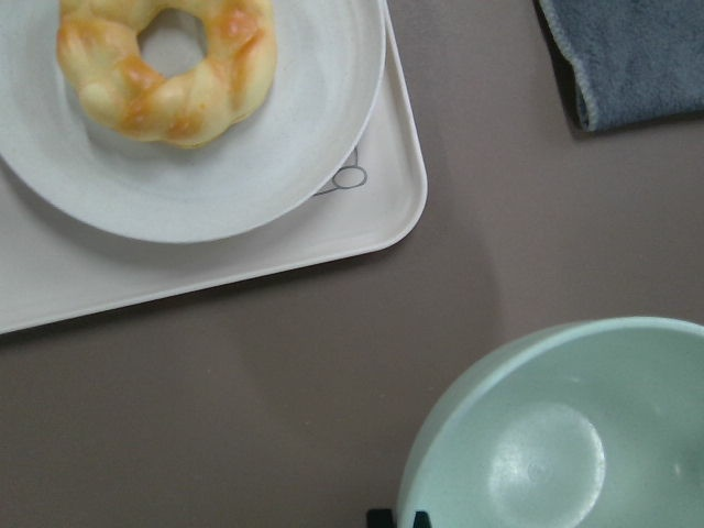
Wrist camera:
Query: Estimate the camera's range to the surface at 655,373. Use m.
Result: Measured from the camera, the surface at 655,373 is 0.175 metres away.
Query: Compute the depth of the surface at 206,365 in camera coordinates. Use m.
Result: The camera is separated from the surface at 206,365 by 0.263 metres.
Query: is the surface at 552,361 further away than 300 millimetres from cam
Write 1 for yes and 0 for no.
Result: 0
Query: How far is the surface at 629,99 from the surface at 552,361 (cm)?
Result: distance from the surface at 629,99 to the surface at 552,361 is roughly 17.2 centimetres
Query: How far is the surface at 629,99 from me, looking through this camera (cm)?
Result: Looking through the camera, the surface at 629,99 is about 27.1 centimetres away.
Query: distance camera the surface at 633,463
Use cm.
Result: The camera sees the surface at 633,463 at a depth of 18.8 centimetres.
